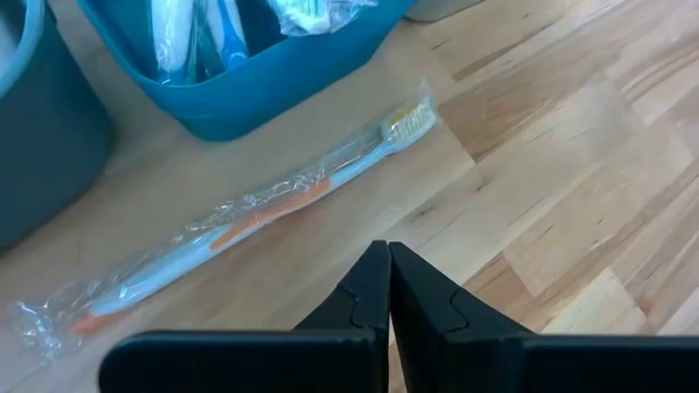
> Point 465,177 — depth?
7.3 inches or so.
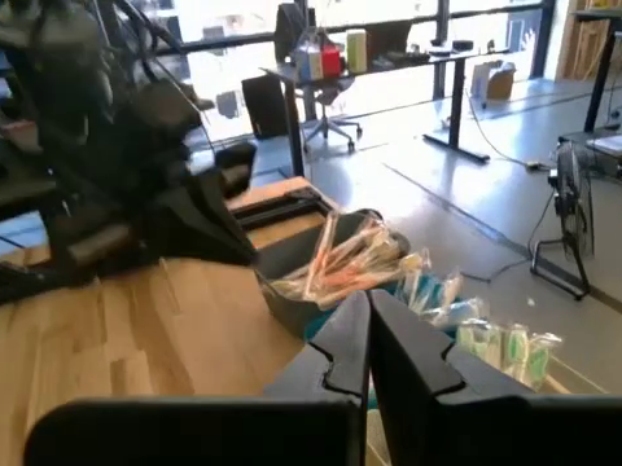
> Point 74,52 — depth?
11.3 inches or so.
